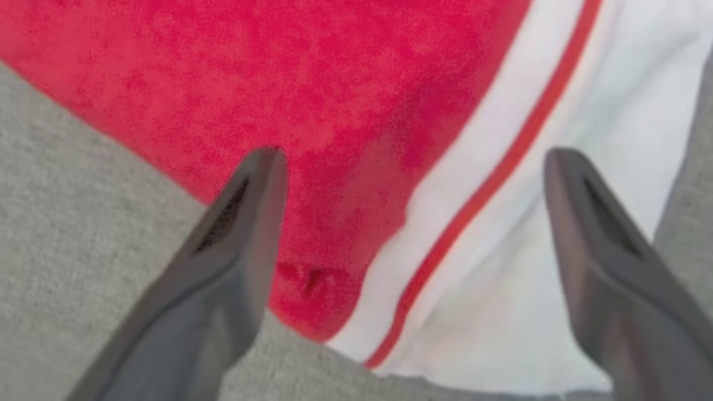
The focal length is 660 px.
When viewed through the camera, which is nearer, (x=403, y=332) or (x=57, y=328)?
(x=403, y=332)

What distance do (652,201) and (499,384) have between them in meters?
0.05

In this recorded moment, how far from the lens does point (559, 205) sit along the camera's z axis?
93mm

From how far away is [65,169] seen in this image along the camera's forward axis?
173 millimetres

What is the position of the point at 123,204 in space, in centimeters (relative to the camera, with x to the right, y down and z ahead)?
(-5.9, 0.1, 17.0)

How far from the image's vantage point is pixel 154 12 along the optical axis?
0.430 ft

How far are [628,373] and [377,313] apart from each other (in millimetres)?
76

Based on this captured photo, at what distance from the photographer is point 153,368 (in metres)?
0.07

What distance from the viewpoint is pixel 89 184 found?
0.17 m

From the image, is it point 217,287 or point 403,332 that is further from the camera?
point 403,332

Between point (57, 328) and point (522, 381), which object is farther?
point (57, 328)

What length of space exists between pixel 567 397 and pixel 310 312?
0.06m

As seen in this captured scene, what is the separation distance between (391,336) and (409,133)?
46 millimetres

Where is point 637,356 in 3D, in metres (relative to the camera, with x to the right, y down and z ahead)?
(0.032, 0.018, 0.073)

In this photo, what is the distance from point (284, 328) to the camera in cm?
16.3

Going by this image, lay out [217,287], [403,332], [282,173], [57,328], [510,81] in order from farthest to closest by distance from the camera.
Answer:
[57,328] → [403,332] → [510,81] → [282,173] → [217,287]

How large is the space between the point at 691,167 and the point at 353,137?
0.259ft

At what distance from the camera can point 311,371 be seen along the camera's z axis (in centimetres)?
16.2

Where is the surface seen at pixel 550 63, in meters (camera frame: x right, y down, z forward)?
(0.038, -0.027, 0.123)

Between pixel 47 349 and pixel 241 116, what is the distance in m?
0.09

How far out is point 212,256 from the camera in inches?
3.39

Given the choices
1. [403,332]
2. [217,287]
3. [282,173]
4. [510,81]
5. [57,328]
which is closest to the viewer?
[217,287]

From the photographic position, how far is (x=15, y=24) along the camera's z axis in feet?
0.46
